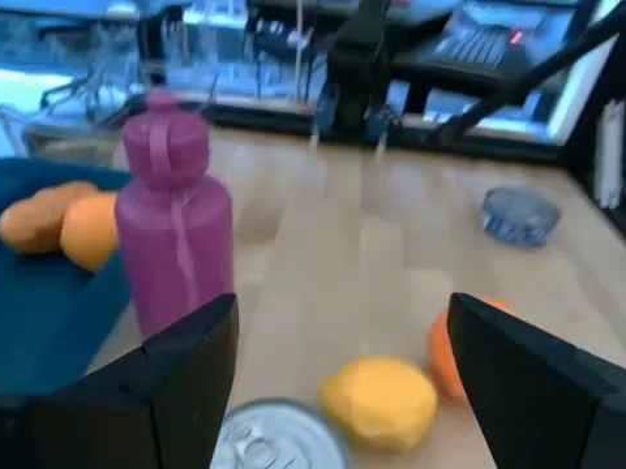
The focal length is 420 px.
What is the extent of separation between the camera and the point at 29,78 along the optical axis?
331.3 cm

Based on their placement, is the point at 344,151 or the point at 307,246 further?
the point at 344,151

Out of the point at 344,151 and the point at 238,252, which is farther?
the point at 344,151

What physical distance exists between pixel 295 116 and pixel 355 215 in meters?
0.287

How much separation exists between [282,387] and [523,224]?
33.4cm

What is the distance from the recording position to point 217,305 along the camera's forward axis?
9.7cm

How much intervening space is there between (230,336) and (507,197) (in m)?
0.504

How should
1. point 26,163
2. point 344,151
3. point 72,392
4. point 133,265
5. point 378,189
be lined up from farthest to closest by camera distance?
point 344,151
point 378,189
point 26,163
point 133,265
point 72,392

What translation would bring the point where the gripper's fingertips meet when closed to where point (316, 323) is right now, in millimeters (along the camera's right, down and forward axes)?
(-4, 57, 257)

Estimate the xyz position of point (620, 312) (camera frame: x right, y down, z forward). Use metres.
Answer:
(0.302, 0.076, 0.420)

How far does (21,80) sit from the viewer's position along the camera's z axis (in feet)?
10.824

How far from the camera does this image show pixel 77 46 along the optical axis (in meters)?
2.787

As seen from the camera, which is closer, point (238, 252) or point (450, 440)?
point (450, 440)

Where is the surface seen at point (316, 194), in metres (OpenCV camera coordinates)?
(0.004, -0.051, 0.550)

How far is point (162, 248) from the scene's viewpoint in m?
0.246

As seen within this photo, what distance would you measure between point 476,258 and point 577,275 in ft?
0.351

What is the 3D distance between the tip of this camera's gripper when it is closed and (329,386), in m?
0.187

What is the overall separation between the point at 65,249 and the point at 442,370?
1.072 feet

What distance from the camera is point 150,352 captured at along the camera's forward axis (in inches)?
2.82

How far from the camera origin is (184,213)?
241mm

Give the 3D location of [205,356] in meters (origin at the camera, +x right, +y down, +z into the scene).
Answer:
(-0.020, 0.023, 0.079)

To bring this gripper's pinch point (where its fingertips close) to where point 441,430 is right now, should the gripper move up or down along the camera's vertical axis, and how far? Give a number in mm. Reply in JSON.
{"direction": "down", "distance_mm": 117}

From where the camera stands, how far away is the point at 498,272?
1.481 feet

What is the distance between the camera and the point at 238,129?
0.702m

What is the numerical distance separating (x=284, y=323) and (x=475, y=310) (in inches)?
11.11

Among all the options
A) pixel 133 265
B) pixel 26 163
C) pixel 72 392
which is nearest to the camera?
pixel 72 392

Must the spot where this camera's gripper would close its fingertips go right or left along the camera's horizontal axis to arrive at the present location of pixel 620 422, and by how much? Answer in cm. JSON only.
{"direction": "right", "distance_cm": 3.4}
